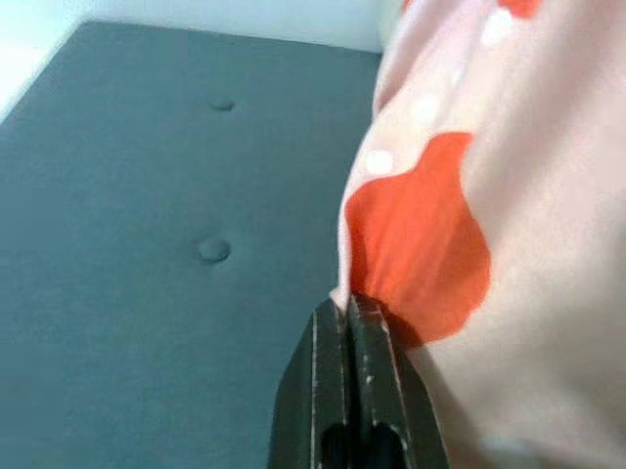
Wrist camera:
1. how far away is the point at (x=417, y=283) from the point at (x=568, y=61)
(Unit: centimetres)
5.2
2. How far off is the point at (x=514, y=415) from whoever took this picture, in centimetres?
8.2
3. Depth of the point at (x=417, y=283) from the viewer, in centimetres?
9.1
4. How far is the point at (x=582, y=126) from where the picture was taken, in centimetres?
7.2
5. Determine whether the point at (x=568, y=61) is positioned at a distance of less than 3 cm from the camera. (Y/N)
N
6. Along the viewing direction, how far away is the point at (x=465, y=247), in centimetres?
8.1
